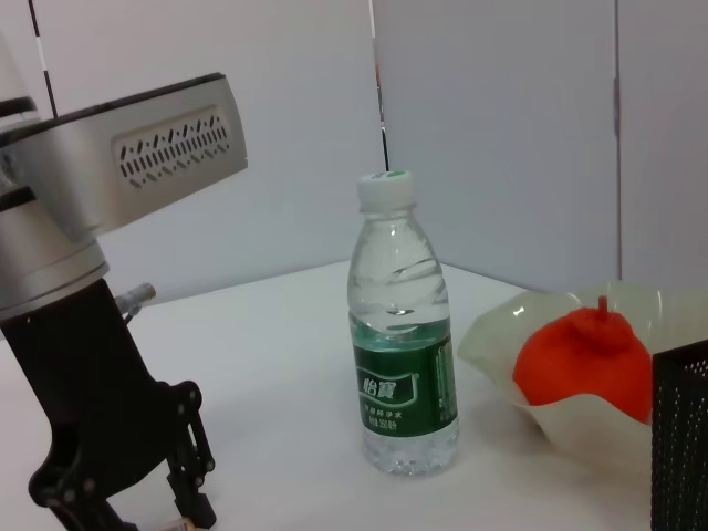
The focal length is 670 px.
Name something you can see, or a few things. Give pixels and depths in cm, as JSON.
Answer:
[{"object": "fruit plate", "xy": [492, 346], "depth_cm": 47.1}, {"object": "orange", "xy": [585, 361], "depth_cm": 41.5}]

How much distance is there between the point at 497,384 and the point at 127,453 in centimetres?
21.5

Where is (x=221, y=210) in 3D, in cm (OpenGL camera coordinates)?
(-17.9, 7.3, -85.6)

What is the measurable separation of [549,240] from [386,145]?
12.95 inches

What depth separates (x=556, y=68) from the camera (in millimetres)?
621

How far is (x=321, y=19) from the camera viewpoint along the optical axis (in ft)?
2.821

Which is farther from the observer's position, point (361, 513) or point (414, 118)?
point (414, 118)

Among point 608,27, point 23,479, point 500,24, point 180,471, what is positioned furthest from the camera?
point 500,24

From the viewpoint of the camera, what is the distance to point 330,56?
0.875 meters

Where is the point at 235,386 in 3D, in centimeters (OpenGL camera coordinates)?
(-10.6, -9.9, -56.1)

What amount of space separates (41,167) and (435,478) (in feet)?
0.904

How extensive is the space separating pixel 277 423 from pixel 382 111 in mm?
548

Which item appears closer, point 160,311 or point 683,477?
point 683,477

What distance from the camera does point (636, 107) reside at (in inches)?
21.76

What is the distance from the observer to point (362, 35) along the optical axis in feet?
2.917

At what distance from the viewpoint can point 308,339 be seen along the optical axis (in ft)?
2.137

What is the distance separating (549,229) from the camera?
0.678 metres

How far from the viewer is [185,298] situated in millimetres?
858
